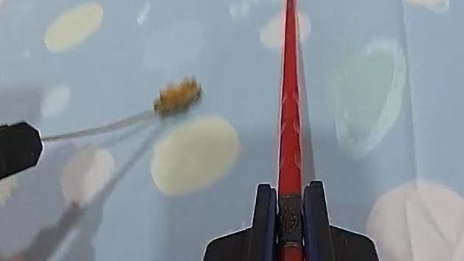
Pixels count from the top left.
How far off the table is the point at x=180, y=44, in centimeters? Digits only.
0.0
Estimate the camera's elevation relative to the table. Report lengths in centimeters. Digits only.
17.7
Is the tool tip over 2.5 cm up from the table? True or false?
True.
